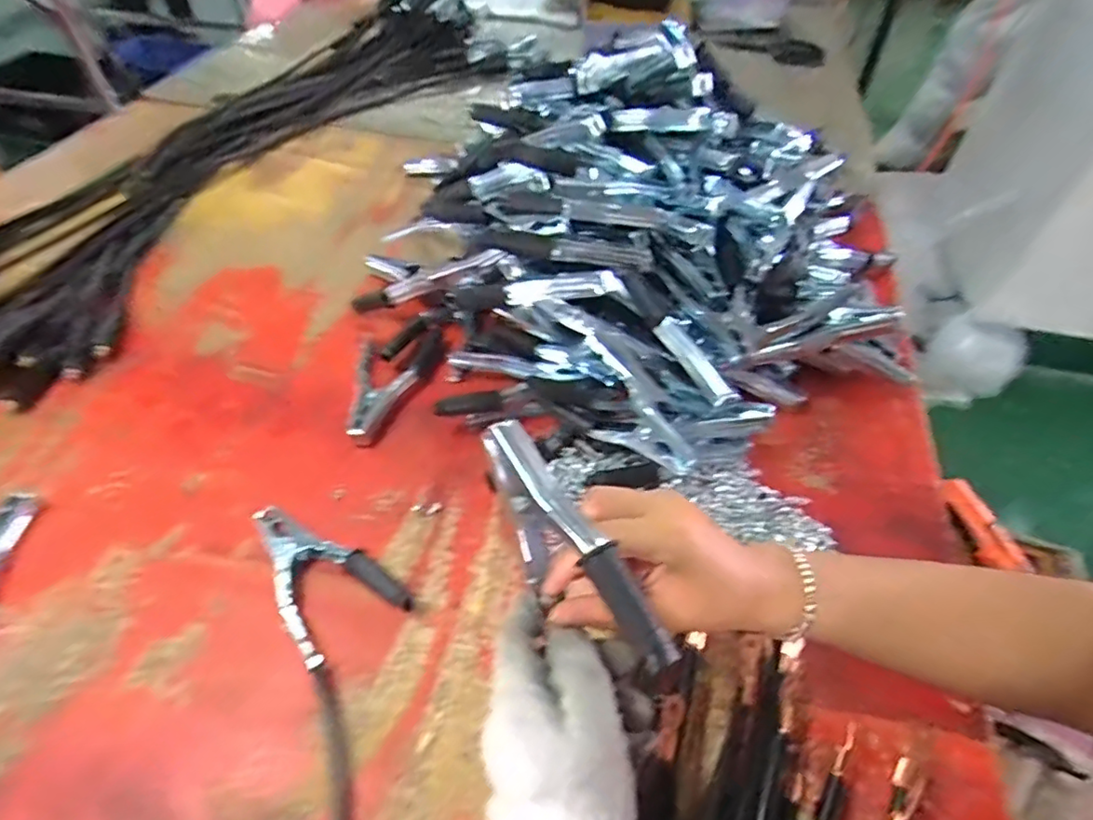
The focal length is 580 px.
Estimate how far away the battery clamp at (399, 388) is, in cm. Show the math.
Edge pixels: (439, 328), (347, 436)
Physical size ≈ 13.8 cm
Apparent size = √((439 - 347)² + (436 - 328)²) = 142 px
Depth = focal length · physical size / apparent size = 580 · 13.8 / 142 = 56.4 cm
